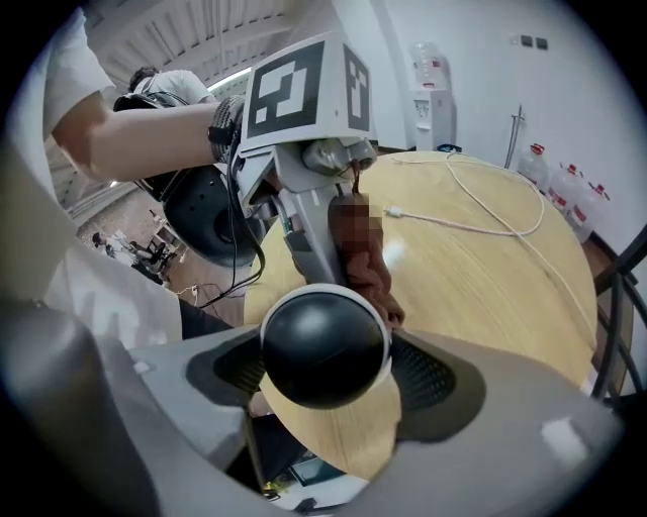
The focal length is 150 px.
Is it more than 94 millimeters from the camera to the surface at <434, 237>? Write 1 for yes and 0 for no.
1
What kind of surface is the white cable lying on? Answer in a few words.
A light wooden tabletop
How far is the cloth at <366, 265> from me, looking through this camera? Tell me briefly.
107 millimeters, roughly.
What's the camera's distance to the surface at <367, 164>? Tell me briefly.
Estimated at 108 millimeters.
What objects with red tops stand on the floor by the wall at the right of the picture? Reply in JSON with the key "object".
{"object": "large clear water bottles"}
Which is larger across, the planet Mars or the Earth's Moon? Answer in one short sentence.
Mars is larger across than the Moon.
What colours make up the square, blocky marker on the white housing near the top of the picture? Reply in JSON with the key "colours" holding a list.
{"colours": ["black", "white"]}
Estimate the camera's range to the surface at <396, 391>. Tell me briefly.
About 98 millimeters from the camera.
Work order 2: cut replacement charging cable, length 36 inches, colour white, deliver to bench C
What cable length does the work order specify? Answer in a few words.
36 inches
